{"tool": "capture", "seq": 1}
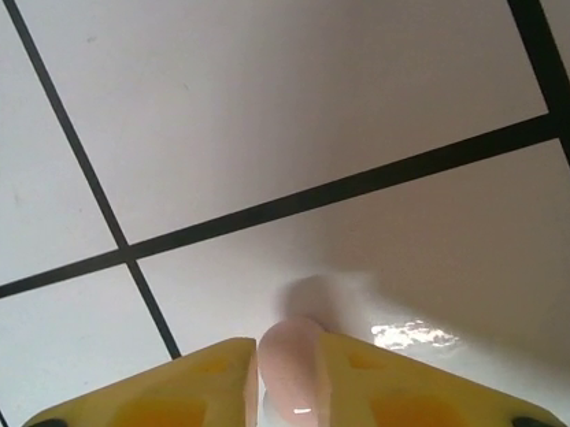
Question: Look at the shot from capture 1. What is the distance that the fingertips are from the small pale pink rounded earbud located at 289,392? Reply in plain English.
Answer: 2cm away.

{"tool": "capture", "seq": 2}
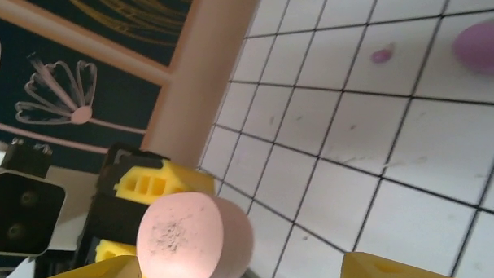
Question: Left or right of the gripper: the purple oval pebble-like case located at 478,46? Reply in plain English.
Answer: Right.

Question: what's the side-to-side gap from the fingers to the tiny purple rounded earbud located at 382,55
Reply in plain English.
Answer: My estimate is 19cm right.

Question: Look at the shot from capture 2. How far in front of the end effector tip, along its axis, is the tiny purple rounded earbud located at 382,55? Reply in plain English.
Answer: Around 35cm to go.

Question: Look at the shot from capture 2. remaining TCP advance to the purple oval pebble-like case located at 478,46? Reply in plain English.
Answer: 26cm along the approach axis.

